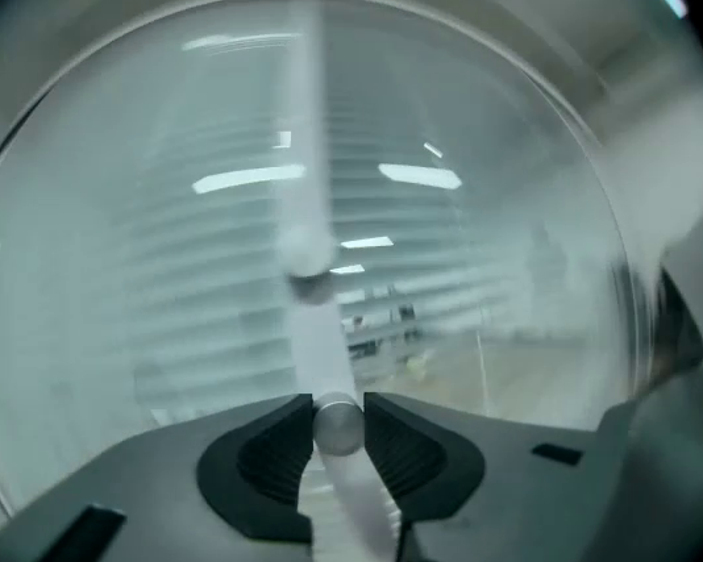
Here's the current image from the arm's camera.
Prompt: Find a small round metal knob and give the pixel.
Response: [337, 421]

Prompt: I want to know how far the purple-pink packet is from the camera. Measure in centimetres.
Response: not in the image

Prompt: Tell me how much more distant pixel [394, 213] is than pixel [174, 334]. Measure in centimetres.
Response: 6.6 centimeters

